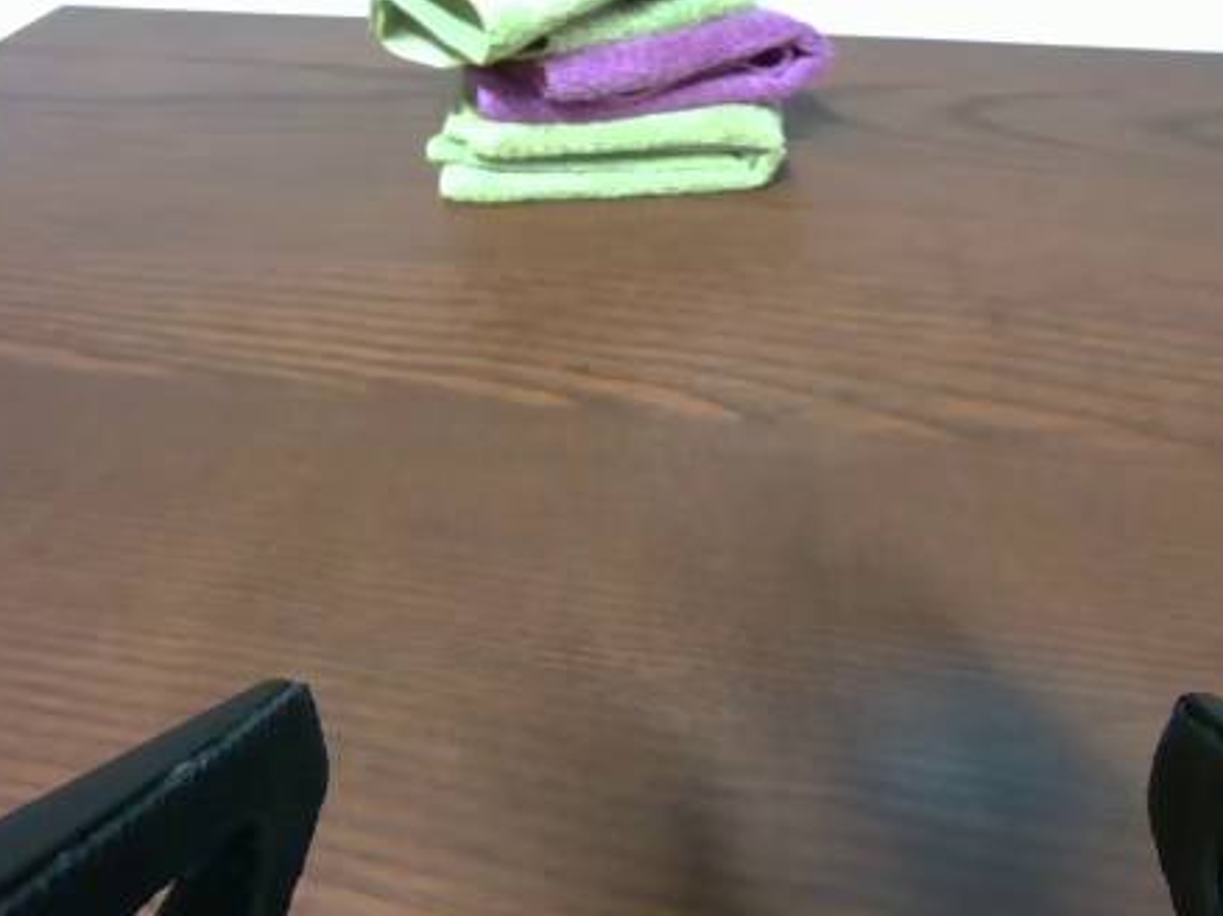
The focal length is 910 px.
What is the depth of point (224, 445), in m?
0.32
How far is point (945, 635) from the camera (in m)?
0.26
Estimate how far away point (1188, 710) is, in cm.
9.0
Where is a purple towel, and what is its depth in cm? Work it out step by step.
Pixel: (744, 60)
Edges: (474, 103), (827, 44)
Span in the image = sqrt((827 - 474)^2 + (103 - 44)^2) = 358 px
Actual span ≈ 16.3 cm
Distance from the camera = focal length * actual span / span in the image = 910 * 16.3 / 358 = 41.4 cm
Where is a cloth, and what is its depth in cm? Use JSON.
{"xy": [478, 9], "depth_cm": 34.9}
